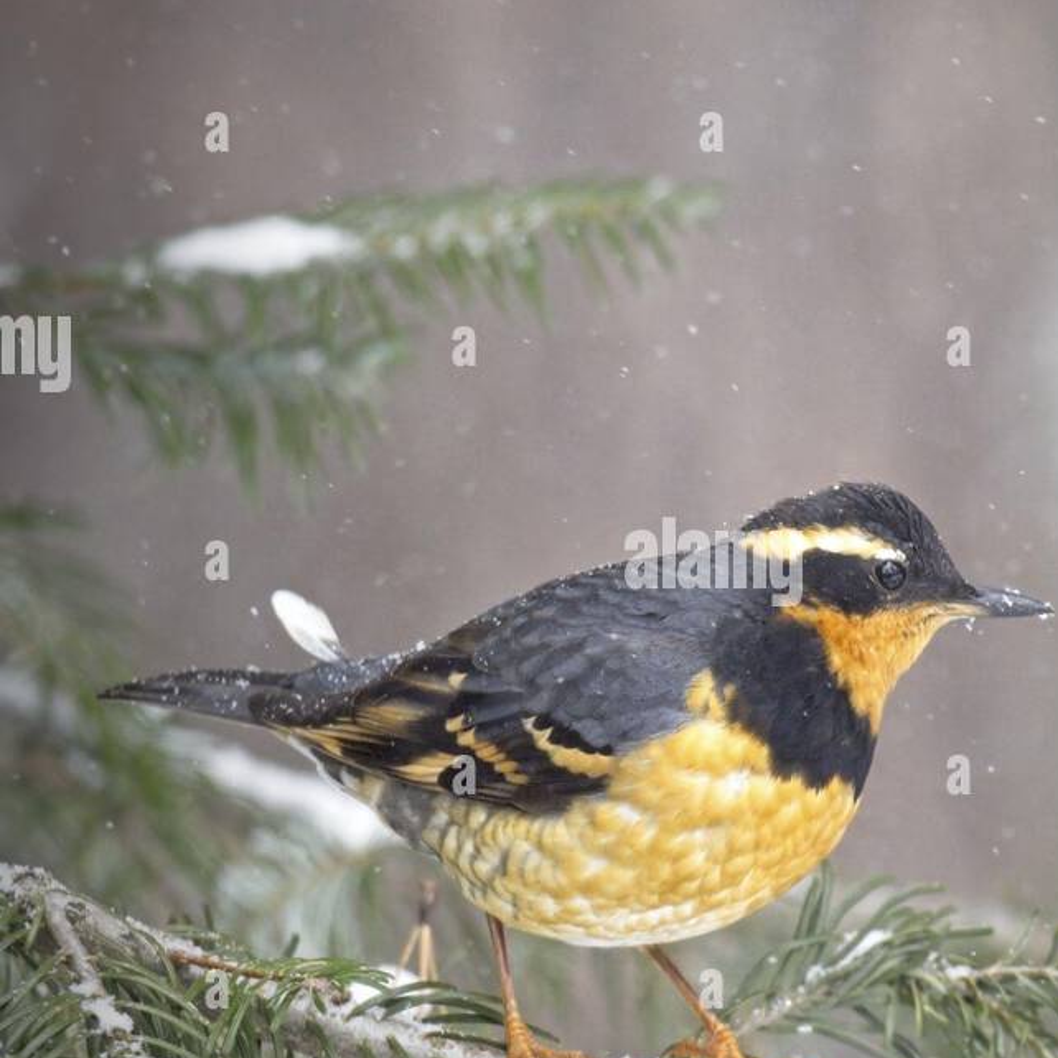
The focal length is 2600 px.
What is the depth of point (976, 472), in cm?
72.6
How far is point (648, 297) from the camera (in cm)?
73.8
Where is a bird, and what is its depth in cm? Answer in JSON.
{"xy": [633, 737], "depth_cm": 58.5}
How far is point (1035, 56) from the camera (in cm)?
73.5
